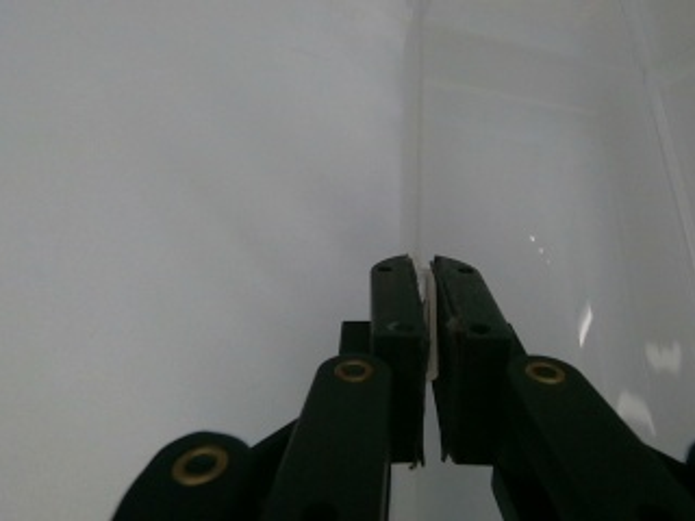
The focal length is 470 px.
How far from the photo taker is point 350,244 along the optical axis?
14.7cm

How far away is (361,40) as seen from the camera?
18.5 centimetres

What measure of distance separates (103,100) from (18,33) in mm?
46

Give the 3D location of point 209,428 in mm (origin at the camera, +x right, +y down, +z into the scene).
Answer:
(-35, 43, 123)

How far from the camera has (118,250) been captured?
0.143m

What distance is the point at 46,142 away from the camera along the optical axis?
15.8cm

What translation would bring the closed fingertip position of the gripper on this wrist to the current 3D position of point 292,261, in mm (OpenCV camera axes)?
(-31, -6, 32)

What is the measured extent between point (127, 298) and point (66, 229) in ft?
0.100

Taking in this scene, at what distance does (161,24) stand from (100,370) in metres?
0.131

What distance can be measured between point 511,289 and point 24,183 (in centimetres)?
14.7

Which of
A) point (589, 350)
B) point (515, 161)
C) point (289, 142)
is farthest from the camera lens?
point (289, 142)

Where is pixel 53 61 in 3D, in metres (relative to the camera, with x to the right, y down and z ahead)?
(-0.104, -0.071, 0.172)

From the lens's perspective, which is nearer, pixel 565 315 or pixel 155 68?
pixel 565 315

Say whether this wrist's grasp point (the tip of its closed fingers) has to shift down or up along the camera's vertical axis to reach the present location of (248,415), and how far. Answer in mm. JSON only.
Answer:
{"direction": "down", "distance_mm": 34}

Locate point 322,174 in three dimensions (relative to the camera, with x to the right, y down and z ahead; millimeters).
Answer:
(-8, -28, 157)

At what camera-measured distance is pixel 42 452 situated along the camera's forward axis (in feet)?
0.392

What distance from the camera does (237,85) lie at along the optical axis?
0.563 ft

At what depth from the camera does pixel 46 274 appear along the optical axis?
13.9cm

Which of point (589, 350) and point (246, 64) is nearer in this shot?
point (589, 350)

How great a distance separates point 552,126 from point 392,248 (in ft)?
0.194

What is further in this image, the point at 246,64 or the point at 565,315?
the point at 246,64

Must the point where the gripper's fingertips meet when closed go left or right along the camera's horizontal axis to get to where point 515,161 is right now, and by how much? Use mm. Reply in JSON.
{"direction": "right", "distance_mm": 31}

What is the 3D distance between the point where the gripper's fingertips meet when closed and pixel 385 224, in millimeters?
43

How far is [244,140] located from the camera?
0.162 meters

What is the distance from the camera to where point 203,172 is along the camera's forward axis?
0.156m

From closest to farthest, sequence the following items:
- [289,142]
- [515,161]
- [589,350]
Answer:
[589,350], [515,161], [289,142]

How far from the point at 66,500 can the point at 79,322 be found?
4.5 centimetres
